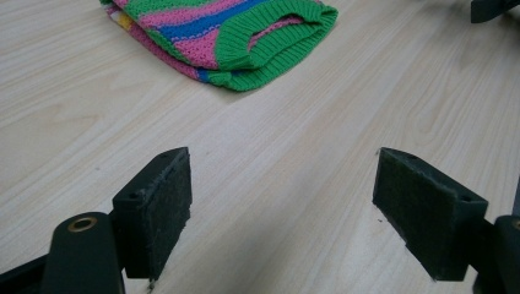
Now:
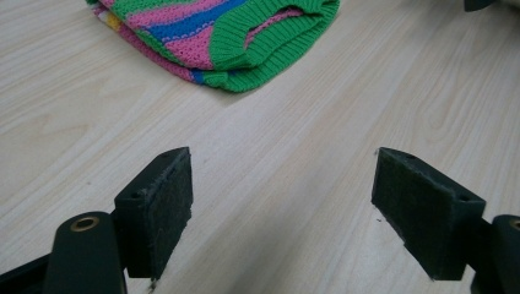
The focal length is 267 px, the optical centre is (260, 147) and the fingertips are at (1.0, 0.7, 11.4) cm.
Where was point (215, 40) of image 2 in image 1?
[220, 42]
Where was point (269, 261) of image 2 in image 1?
[261, 253]
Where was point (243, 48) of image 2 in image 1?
[246, 50]
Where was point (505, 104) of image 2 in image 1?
[490, 113]
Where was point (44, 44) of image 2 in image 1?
[59, 39]
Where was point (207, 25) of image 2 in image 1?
[214, 28]
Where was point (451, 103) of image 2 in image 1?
[440, 110]
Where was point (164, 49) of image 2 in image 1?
[173, 48]
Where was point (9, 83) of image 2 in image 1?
[24, 74]
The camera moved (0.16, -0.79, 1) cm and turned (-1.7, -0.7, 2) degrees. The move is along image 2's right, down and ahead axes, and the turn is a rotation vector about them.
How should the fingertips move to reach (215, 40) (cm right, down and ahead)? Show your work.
Same point in image 1: (220, 42)
Lens distortion: small
Corrected for the turn = (220, 42) rotated by (1.7, 0.7, -2) degrees = (219, 34)
Shift in y = 34 - 40 = -6 px, too small to triangulate
Depth ~ 17.6 cm
Right of the camera = (x - centre x) * depth / focal length = (215 - 260) * 17.6 / 267 = -3.0 cm
Down from the camera = (y - centre y) * depth / focal length = (40 - 147) * 17.6 / 267 = -7.1 cm
From the fingertips = (right, down, depth) - fingertips = (-3.0, -7.1, 17.6) - (1.0, 0.7, 11.4) = (-4.0, -7.8, 6.2) cm
If I closed now, would that point be between the fingertips? no
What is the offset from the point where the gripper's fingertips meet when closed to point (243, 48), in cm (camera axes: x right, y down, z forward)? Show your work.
Same point in image 1: (246, 50)
Lens distortion: small
Corrected for the turn = (246, 50) rotated by (1.7, 0.7, -2) degrees = (246, 41)
Shift in y = 41 - 48 = -7 px, too small to triangulate
Depth ~ 18.2 cm
Right of the camera = (x - centre x) * depth / focal length = (243 - 260) * 18.2 / 267 = -1.2 cm
Down from the camera = (y - centre y) * depth / focal length = (48 - 147) * 18.2 / 267 = -6.7 cm
From the fingertips = (right, down, depth) - fingertips = (-1.2, -6.7, 18.2) - (1.0, 0.7, 11.4) = (-2.2, -7.4, 6.8) cm
If I closed now, would that point be between the fingertips? no
